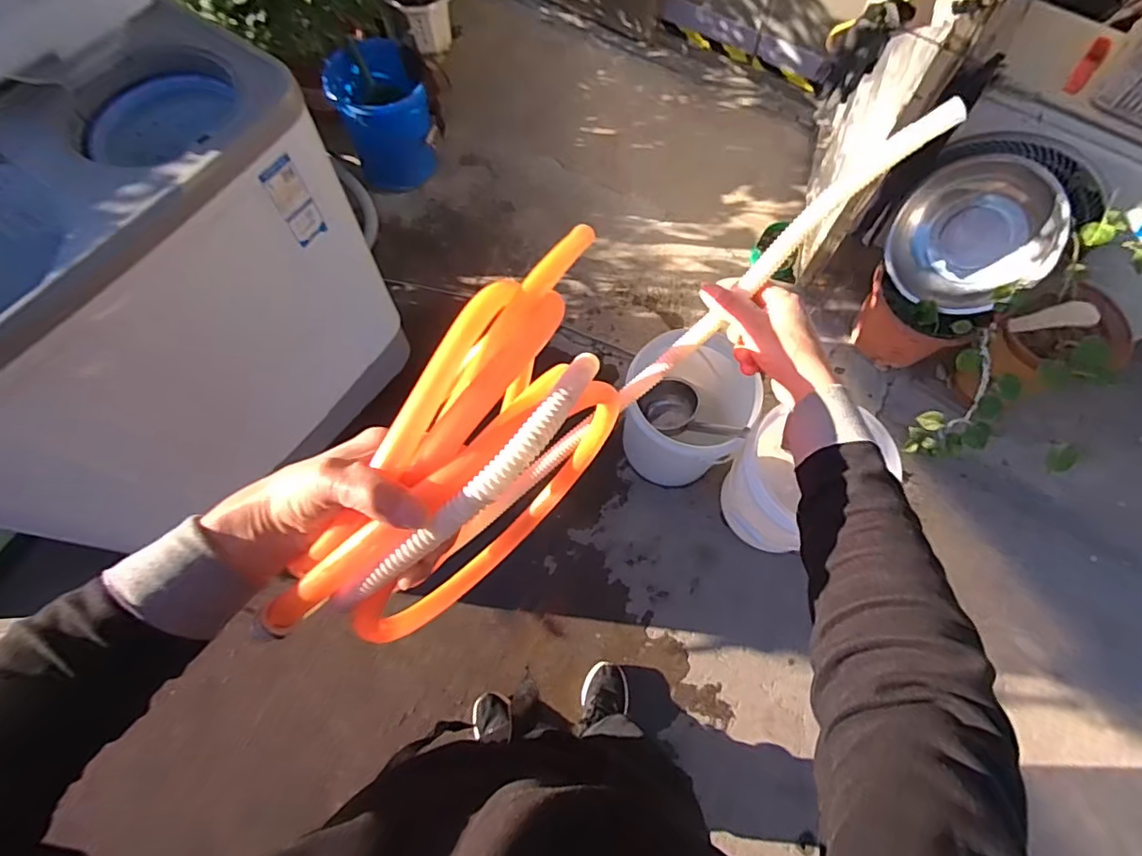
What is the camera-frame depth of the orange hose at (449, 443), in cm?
46.5
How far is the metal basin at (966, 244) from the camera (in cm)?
137.6
